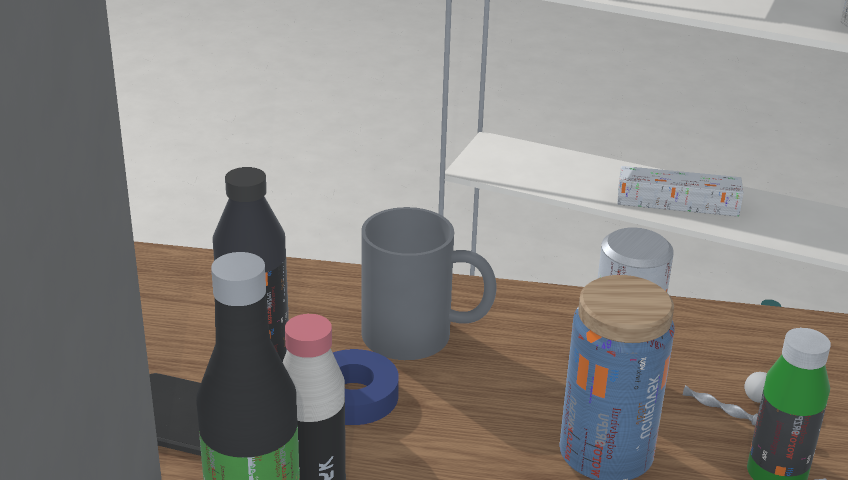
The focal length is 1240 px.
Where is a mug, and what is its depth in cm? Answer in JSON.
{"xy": [413, 283], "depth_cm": 96.6}
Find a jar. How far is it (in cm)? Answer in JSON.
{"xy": [616, 377], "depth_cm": 83.3}
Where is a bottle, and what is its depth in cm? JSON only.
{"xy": [317, 397], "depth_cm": 79.6}
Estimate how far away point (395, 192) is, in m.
2.484
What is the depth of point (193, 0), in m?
3.346
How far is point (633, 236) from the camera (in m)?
0.921
